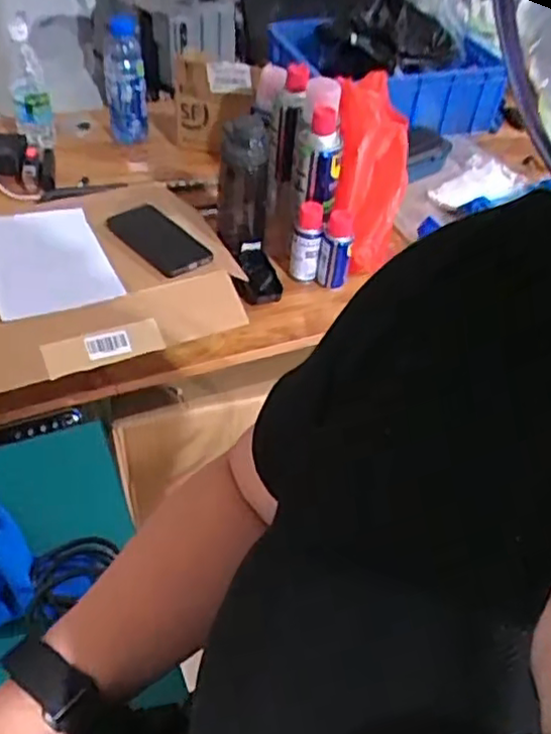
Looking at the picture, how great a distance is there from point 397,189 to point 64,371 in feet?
1.844

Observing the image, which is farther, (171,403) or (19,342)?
(171,403)

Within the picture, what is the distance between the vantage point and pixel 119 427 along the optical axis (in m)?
0.944

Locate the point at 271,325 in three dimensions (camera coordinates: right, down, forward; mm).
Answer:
(-5, -61, 970)

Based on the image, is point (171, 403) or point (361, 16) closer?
point (171, 403)

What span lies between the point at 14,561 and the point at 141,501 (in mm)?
396

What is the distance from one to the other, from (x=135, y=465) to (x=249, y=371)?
0.718 ft

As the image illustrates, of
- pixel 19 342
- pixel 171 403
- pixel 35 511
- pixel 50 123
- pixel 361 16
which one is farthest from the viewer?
pixel 361 16

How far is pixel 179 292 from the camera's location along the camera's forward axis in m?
0.865

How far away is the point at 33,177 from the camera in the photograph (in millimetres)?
1079

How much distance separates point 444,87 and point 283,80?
1.329ft

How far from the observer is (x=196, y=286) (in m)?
0.881

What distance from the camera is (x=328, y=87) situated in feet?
3.209

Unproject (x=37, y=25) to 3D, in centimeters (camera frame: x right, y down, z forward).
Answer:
(-62.3, -89.5, 178.8)

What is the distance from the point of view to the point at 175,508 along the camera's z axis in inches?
16.37

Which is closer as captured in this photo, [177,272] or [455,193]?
[177,272]

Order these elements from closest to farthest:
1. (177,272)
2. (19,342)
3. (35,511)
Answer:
(35,511), (19,342), (177,272)

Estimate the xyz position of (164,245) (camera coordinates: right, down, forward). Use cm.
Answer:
(-16.2, -17.7, 98.2)

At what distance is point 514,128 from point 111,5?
1154 millimetres

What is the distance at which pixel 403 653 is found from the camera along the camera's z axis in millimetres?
352

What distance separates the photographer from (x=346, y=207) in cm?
97.3

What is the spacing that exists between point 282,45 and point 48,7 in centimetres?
82.1

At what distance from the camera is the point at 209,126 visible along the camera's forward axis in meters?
1.212
